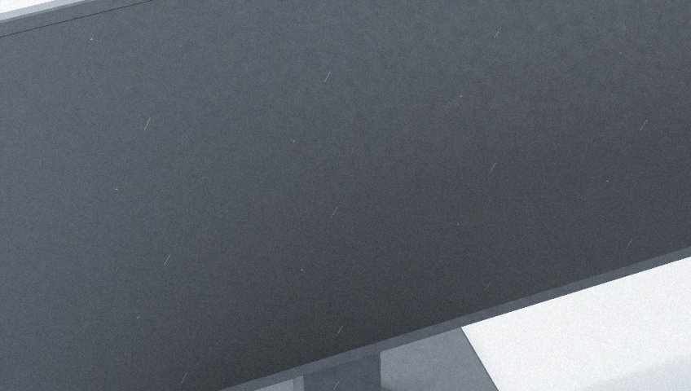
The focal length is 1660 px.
How far apart are the spot at <146, 293> and the spot at <480, 284> in real space, point to point? Round it.
0.23 meters.
What's the camera depth reading for the spot at <178, 237>? Round it.
0.97 meters.
is the spot at <553, 204> nearer to camera compared to the spot at <241, 15>
Nope.
I want to know how far the spot at <480, 284> is from the camera. Round it.
1.09 meters.
Please report the distance between the lens and the spot at <146, 293>. Round it.
0.99 meters.
How far is the spot at <193, 292> from where the picture was taken? Round it.
1.00 meters.
